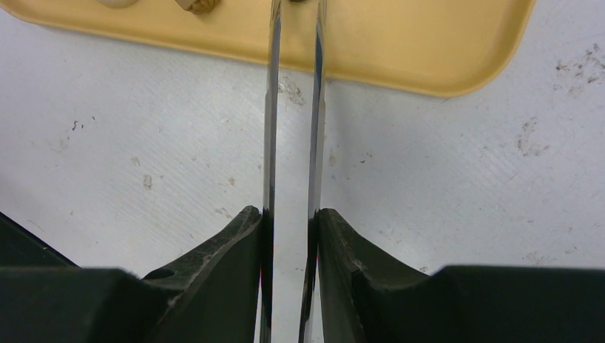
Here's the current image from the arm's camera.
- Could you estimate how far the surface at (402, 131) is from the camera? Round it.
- About 0.20 m
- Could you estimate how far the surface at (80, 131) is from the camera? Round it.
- About 0.22 m
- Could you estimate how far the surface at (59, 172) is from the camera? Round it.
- About 0.23 m
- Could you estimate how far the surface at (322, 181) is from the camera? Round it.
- About 0.22 m
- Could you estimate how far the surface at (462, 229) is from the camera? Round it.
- About 0.22 m
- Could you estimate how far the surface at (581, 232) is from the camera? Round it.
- About 0.22 m
